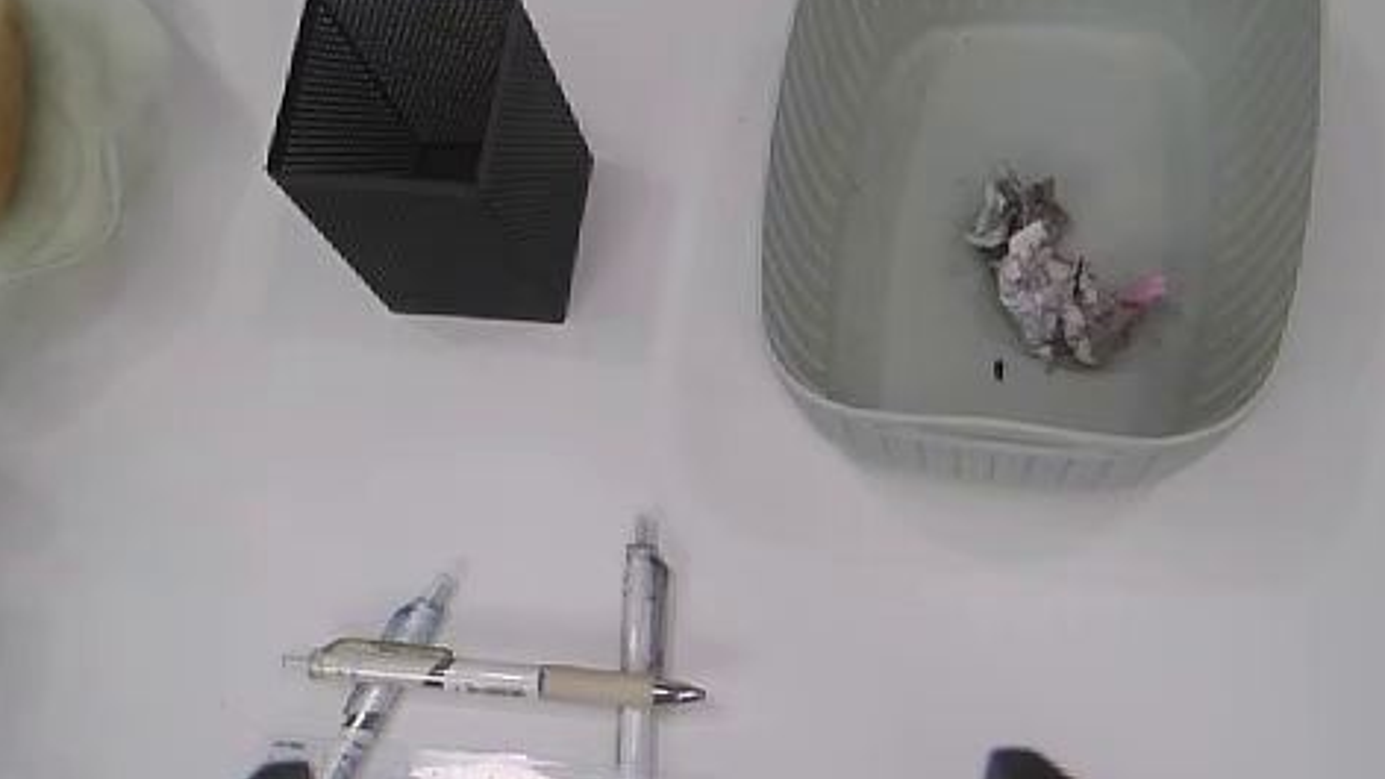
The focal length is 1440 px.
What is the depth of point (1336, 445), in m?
0.48
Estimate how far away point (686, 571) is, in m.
0.51
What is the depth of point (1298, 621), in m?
0.46
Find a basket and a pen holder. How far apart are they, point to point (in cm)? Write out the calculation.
Basket: pixel (1098, 22), depth ≈ 53.2 cm
Pen holder: pixel (430, 151), depth ≈ 56.2 cm
Gap in the image plane ≈ 25.3 cm
Depth gap = 56.2 − 53.2 = 3.0 cm
Straight-line distance = √(gap in the image plane² + depth gap²) = √(25.3² + 3.0²) = 25.5 cm
